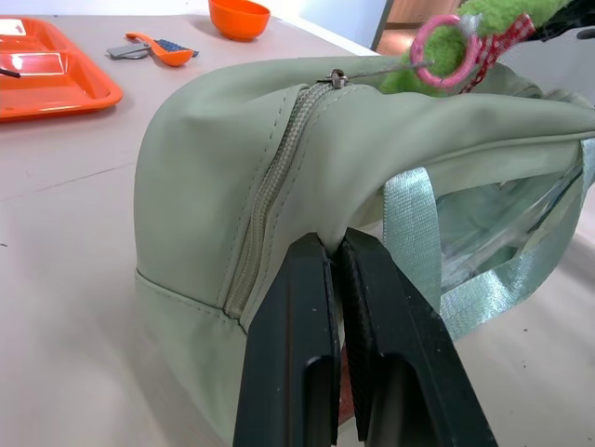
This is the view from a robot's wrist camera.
Is the spot at pixel column 285, row 22 nearer the camera than the spot at pixel column 164, row 139 is? Yes or no?
Answer: no
How far apart are the spot at pixel column 349, row 213 and the metal zipper slider at column 337, row 78 in real space, point to point?
Answer: approx 45 mm
The metal zipper slider at column 337, row 78 closer than the spot at pixel column 191, row 355? Yes or no?
Answer: yes
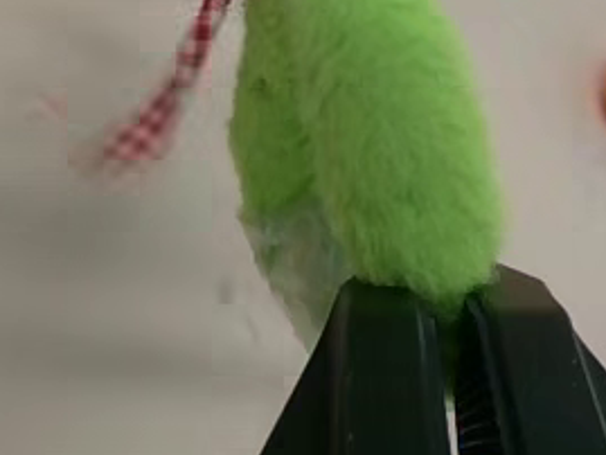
How far apart are the spot at pixel column 528, row 305 and the spot at pixel column 289, row 426 in real space, point to point?
Answer: approx 25 mm
